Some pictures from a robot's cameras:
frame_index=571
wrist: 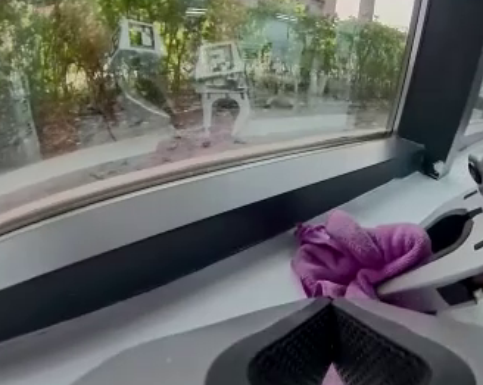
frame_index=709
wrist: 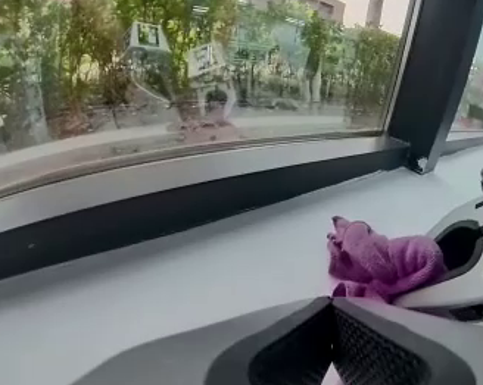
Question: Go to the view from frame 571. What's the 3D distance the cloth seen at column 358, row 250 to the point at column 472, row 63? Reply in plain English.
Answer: Around 14.5 inches, point to point.

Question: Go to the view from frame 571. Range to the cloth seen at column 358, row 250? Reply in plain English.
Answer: The camera is 5.7 inches from the cloth seen at column 358, row 250.

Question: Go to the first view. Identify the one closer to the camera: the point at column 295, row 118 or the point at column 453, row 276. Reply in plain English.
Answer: The point at column 453, row 276, by the look of it.

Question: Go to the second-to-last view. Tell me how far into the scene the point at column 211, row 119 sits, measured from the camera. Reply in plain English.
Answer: Around 9.8 inches.

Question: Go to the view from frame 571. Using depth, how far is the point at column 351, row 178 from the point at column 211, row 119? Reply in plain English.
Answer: Just about 7.0 inches.

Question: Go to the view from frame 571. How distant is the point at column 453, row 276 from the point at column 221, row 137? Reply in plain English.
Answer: I get 9.9 inches.

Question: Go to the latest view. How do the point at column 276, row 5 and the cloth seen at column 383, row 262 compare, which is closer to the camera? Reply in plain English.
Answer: the cloth seen at column 383, row 262

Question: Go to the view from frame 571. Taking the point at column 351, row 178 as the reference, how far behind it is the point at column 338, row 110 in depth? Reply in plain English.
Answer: Around 2.4 inches deeper.

